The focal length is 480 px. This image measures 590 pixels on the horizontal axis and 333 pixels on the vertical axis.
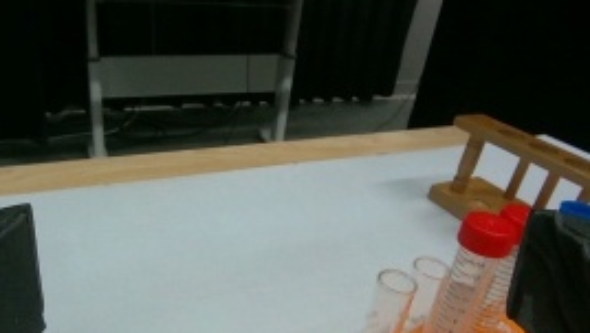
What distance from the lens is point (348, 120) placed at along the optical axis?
254.5cm

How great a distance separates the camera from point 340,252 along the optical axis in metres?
0.386

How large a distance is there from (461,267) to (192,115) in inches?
85.59

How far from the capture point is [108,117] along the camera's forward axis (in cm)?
206.2

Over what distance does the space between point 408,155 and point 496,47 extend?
0.992 meters

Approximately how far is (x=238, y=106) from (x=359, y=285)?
2.188 metres

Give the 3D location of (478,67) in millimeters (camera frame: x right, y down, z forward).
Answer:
(524, -283, 1495)

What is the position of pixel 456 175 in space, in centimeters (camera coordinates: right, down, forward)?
(15.0, 0.9, 47.5)

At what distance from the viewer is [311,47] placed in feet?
8.209

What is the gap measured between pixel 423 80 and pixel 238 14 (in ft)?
2.873

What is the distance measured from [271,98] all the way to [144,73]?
2.901 feet

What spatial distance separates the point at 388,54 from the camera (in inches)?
110.07

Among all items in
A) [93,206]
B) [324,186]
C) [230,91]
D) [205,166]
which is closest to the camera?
[93,206]

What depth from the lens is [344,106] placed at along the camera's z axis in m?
2.733

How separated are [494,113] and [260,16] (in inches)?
45.00

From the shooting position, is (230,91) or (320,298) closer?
(320,298)

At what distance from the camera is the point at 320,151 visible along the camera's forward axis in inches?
24.14

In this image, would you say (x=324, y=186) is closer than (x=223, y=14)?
Yes

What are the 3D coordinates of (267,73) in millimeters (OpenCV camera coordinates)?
(-118, -374, 1982)

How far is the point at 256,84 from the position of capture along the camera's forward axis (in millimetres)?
1978

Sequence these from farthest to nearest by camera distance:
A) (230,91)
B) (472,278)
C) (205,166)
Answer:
1. (230,91)
2. (205,166)
3. (472,278)

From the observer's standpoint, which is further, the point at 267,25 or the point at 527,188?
the point at 267,25

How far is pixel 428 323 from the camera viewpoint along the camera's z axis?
0.232m
